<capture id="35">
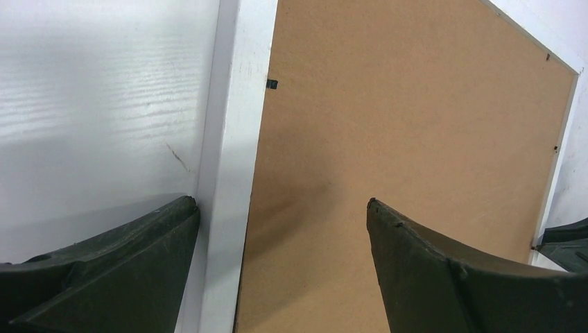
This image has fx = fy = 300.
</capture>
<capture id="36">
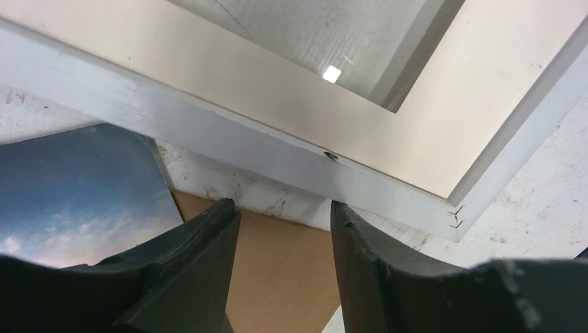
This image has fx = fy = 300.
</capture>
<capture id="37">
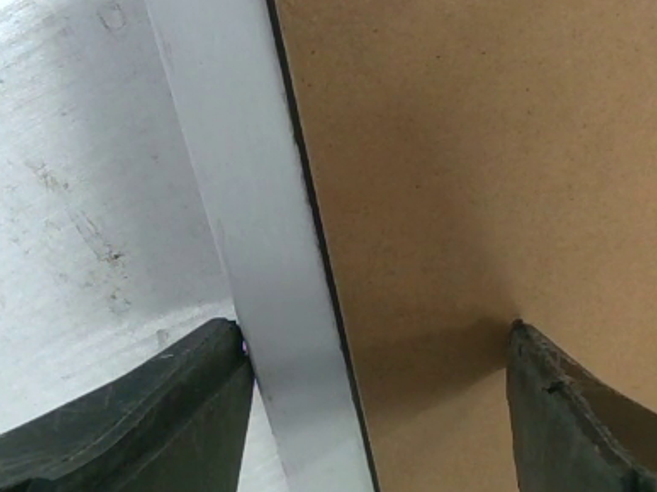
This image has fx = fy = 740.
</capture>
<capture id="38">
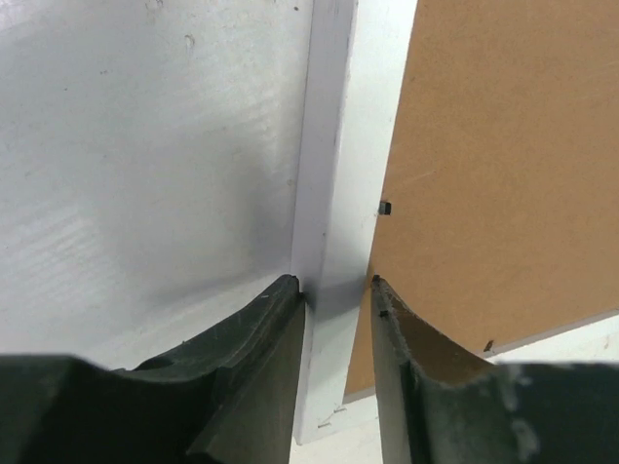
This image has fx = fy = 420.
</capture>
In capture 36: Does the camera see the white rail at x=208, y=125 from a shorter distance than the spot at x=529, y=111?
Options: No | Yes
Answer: Yes
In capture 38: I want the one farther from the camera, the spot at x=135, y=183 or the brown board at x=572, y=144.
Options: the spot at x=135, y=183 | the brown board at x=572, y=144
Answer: the brown board at x=572, y=144
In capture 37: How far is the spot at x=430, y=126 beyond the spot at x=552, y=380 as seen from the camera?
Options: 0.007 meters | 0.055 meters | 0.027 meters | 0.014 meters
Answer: 0.027 meters
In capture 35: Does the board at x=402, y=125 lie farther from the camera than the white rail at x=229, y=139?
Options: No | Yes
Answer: Yes
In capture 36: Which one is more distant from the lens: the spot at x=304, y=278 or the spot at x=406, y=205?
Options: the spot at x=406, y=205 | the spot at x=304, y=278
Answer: the spot at x=304, y=278
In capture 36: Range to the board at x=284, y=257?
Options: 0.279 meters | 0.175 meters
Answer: 0.175 meters
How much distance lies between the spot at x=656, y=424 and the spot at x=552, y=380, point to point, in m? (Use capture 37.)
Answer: 0.019 meters
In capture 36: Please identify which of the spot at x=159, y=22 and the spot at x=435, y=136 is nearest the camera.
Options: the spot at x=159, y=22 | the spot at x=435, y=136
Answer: the spot at x=159, y=22
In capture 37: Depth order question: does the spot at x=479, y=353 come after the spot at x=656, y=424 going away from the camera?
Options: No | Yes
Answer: Yes
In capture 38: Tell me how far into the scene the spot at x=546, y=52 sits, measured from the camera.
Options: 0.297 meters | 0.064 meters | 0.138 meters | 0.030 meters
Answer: 0.138 meters
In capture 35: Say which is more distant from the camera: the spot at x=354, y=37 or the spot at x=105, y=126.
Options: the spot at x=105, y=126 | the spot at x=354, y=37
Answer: the spot at x=354, y=37
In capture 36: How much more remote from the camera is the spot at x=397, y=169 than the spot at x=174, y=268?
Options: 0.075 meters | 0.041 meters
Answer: 0.075 meters
